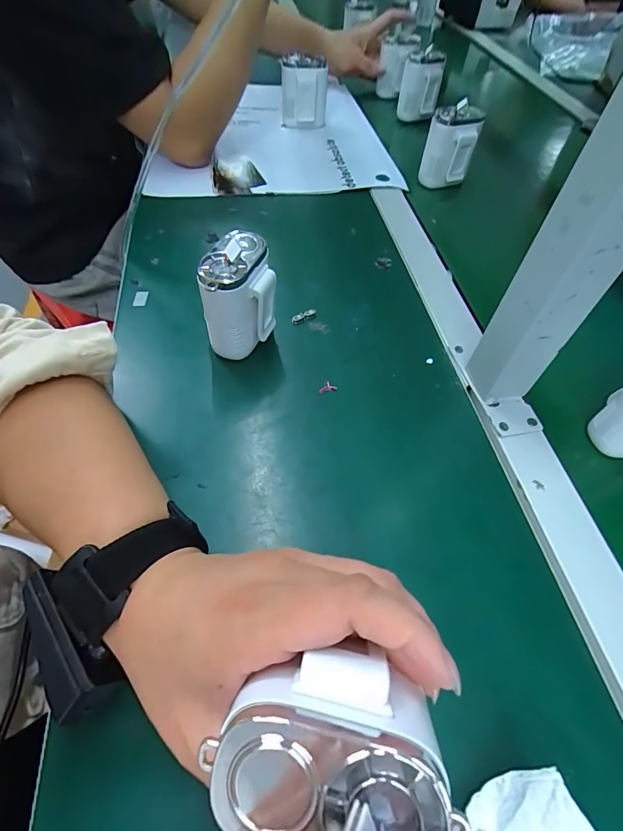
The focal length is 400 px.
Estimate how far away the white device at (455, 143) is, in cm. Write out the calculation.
Edge pixels: (465, 96), (434, 189)
Real size ~ 12.7 cm
Size in pixels = sqrt((465 - 434)**2 + (189 - 96)**2) = 98 px
Distance from the camera = focal length * real size / size in pixels = 400 * 12.7 / 98 = 51.8 cm
